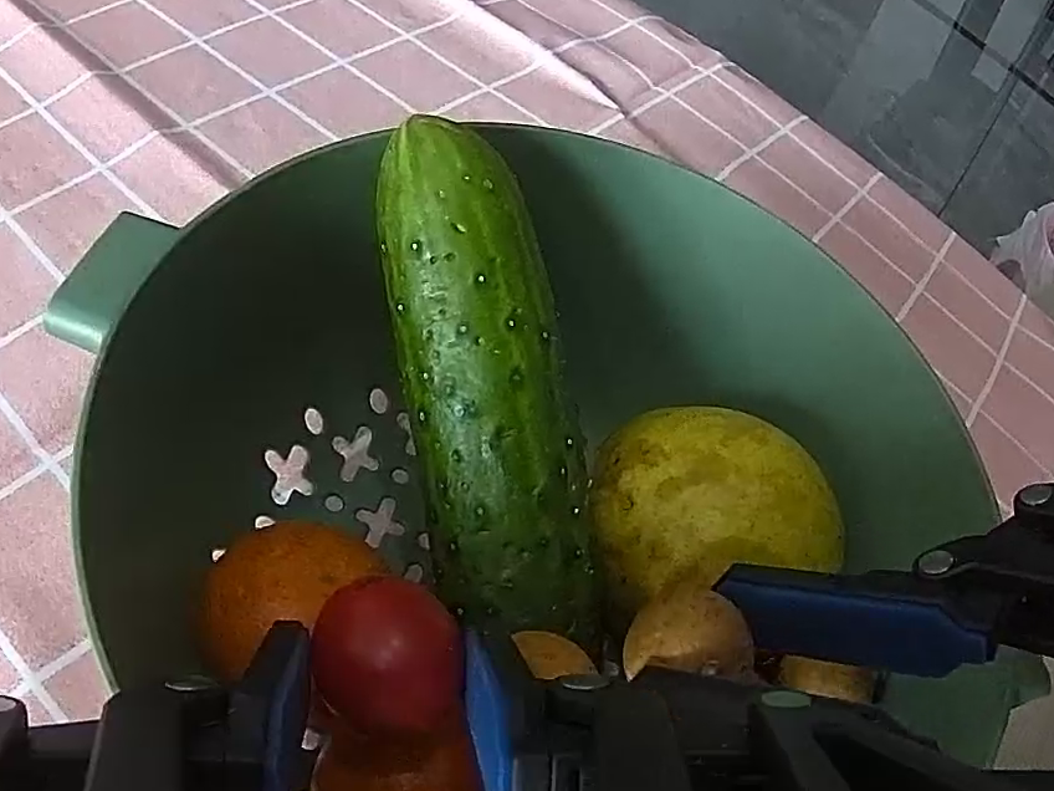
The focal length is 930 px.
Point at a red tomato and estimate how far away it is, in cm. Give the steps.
Pixel: (389, 670)
Opposite edges: (389, 577), (389, 734)
Size in the image = 734 - 577 = 157 px
Physical size ≈ 2.7 cm
Depth = focal length × physical size / size in the image = 930 × 2.7 / 157 = 16.0 cm
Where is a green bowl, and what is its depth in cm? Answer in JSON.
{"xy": [865, 328], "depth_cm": 21.3}
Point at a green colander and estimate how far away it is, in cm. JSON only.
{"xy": [716, 291], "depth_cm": 23.7}
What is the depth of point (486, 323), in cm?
19.2
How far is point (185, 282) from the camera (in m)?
0.184
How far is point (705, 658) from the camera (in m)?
0.162
